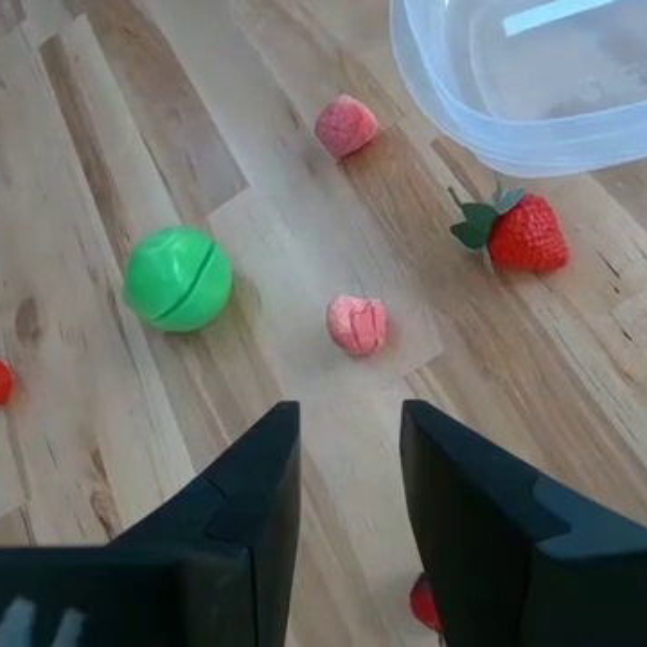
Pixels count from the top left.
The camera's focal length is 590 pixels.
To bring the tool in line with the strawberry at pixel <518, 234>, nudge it right.
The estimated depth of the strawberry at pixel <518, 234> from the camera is 23.4 cm.
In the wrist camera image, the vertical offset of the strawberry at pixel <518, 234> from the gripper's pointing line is 0.8 cm up.
